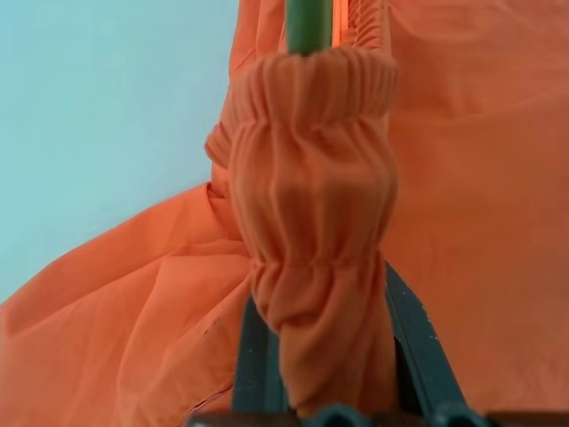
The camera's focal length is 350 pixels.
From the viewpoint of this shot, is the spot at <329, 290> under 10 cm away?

Yes

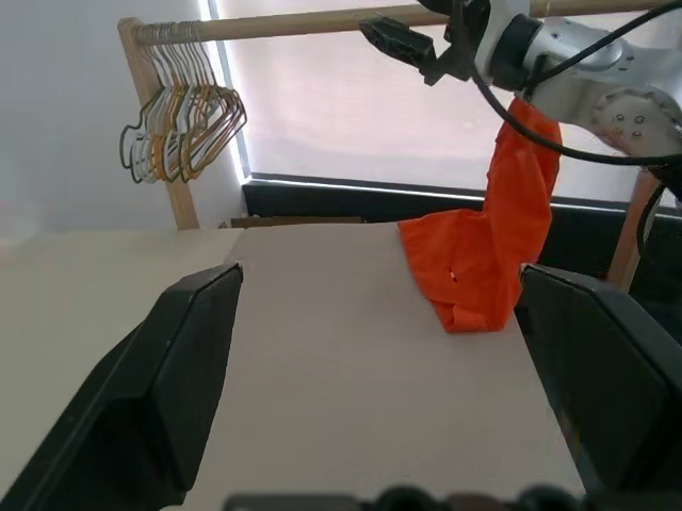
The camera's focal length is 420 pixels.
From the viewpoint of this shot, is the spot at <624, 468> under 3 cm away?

No

